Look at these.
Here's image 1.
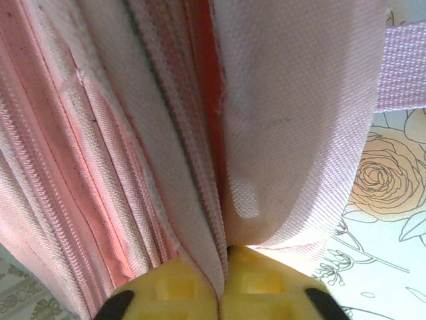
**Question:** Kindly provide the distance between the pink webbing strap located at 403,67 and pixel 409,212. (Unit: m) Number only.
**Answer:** 0.058

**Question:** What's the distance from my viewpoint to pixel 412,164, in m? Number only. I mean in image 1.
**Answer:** 0.099

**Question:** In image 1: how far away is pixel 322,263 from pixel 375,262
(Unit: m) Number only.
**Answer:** 0.030

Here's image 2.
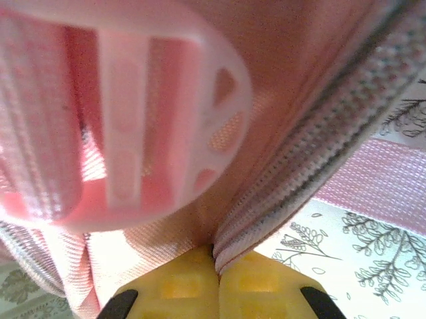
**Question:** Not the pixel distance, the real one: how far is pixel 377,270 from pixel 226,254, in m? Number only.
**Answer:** 0.062

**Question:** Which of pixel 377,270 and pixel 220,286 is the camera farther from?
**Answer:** pixel 377,270

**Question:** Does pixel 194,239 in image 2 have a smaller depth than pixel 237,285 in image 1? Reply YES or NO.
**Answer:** NO.

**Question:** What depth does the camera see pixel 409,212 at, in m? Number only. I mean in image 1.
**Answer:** 0.105

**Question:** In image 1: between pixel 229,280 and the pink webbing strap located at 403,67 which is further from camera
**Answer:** pink webbing strap located at 403,67

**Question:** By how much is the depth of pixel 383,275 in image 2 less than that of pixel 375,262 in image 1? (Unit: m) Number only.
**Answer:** 0.030

